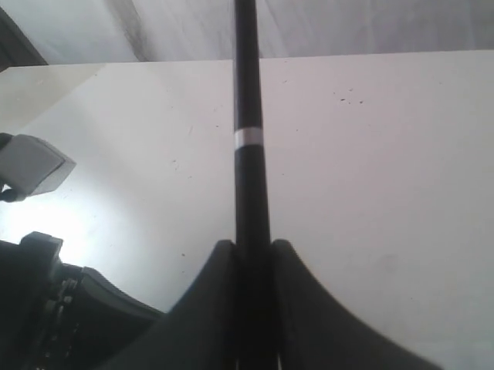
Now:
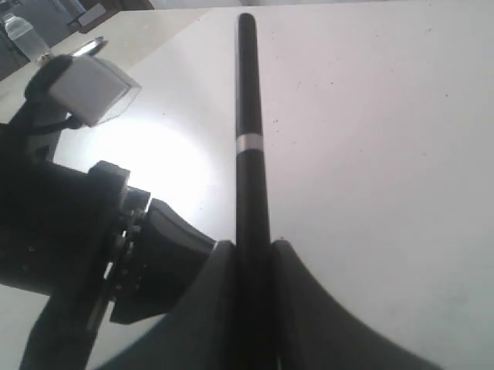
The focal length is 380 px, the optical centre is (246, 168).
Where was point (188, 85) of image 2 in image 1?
[91, 137]
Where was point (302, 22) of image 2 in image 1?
[192, 76]
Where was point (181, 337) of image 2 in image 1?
on the gripper
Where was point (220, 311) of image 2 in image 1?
on the gripper
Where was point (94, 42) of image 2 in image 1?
out of view
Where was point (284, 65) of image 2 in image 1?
[179, 114]
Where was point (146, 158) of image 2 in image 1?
[53, 209]
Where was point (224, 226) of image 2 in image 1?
[135, 257]
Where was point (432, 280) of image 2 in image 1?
hidden
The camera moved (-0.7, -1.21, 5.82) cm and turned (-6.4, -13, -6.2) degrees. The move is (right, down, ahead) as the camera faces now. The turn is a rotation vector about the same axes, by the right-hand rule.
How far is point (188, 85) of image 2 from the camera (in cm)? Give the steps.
Match in image 1: (91, 137)
Lens distortion: small
Without the rotation = (91, 137) rotated by (6.4, 13, 6.2) degrees = (189, 85)
Shift in x = 189 - 188 = 1 px, too small to triangulate
Depth ~ 55.1 cm
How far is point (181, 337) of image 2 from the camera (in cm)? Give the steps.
Match in image 1: it moves with the camera, so can't triangulate
Depth ~ 7.0 cm
